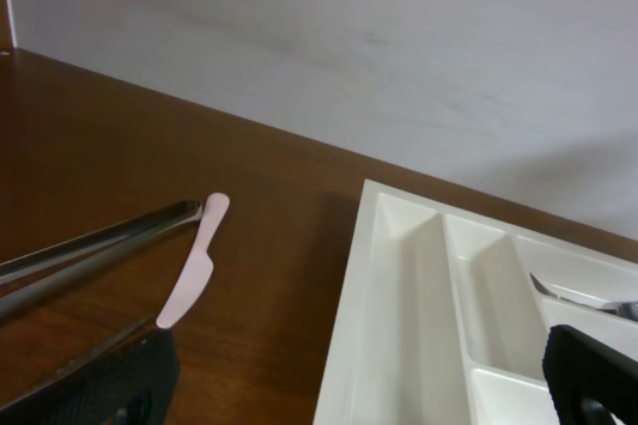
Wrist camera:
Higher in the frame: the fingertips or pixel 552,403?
In the frame, the fingertips appear higher than pixel 552,403.
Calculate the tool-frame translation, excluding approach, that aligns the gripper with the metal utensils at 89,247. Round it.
The gripper should go 9in left and 4in down.
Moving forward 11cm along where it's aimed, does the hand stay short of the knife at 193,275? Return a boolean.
True
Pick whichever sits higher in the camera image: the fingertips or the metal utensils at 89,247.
The metal utensils at 89,247 is higher in the camera image.
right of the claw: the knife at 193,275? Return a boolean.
False
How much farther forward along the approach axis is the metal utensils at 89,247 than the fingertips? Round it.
About 8in.
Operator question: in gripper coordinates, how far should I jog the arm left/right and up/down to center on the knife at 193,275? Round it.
It's 5in left and 5in down.
